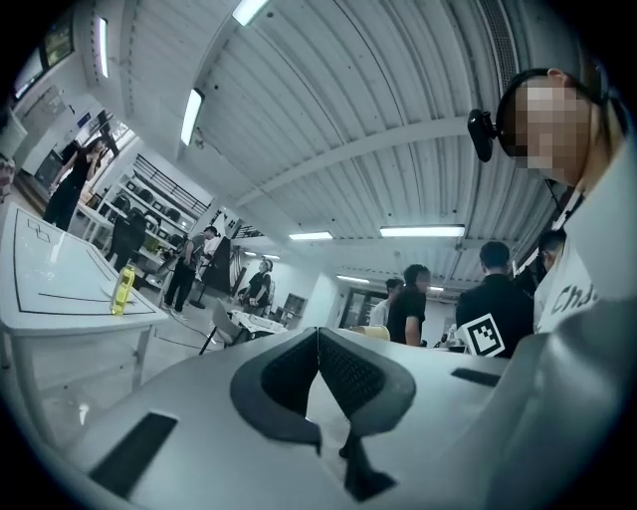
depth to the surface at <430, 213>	6.5 feet
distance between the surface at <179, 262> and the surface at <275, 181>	7.0 feet
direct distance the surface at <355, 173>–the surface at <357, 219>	3.5 feet
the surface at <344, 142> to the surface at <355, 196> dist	3.0 feet
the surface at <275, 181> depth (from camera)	8.1 feet
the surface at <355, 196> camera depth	7.7 feet
